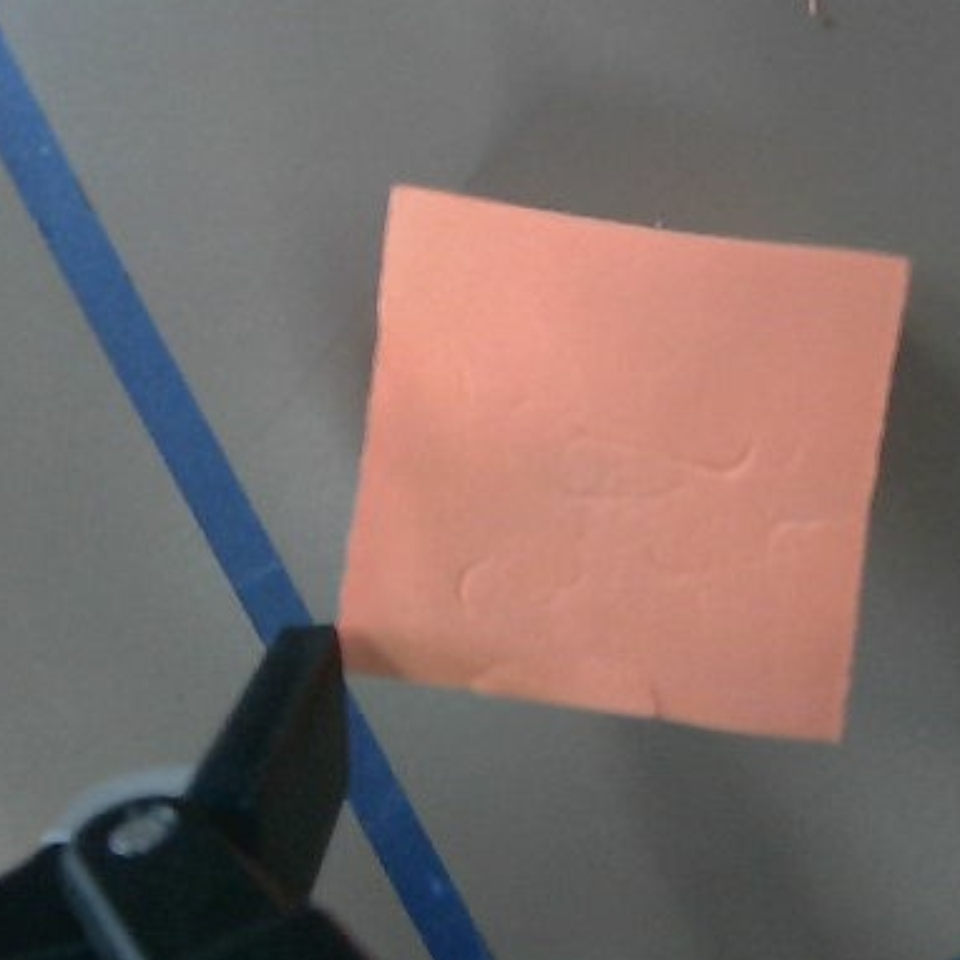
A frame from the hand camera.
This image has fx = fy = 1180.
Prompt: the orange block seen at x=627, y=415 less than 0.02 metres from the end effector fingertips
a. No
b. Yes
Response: a

